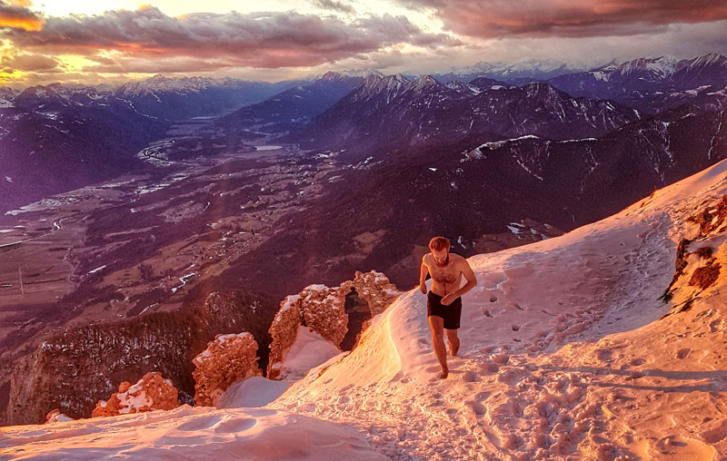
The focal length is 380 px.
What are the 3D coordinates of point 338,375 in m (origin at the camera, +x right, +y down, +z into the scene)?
(-0.83, 4.83, 12.55)

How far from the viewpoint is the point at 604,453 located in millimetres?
4641

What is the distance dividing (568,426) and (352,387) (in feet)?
19.0

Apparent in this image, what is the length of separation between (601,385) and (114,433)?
7.51 m

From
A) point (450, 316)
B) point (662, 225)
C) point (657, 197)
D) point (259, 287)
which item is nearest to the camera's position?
point (450, 316)

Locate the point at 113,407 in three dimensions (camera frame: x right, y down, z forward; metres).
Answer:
(-12.03, 8.49, 18.09)

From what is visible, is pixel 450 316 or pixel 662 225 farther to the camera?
pixel 662 225

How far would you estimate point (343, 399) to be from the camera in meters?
8.84

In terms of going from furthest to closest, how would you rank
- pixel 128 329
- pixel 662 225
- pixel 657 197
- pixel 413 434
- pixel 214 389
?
pixel 128 329 > pixel 214 389 > pixel 657 197 > pixel 662 225 > pixel 413 434

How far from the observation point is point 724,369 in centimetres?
529

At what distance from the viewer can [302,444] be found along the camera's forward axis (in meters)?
5.07

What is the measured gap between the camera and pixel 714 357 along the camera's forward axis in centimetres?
562

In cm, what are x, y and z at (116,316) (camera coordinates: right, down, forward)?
(-4980, 1733, 7600)

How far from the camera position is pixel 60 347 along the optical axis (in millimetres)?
31797

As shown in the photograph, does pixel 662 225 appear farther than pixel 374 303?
No

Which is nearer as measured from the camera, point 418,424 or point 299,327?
point 418,424

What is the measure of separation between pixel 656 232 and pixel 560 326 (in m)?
6.96

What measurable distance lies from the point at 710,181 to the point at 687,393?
1630 cm

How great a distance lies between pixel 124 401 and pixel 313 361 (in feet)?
34.4

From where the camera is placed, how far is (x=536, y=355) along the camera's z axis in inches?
308

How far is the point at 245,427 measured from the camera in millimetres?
5496

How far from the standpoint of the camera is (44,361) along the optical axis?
30969 millimetres

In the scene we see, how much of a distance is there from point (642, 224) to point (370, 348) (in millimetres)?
11051
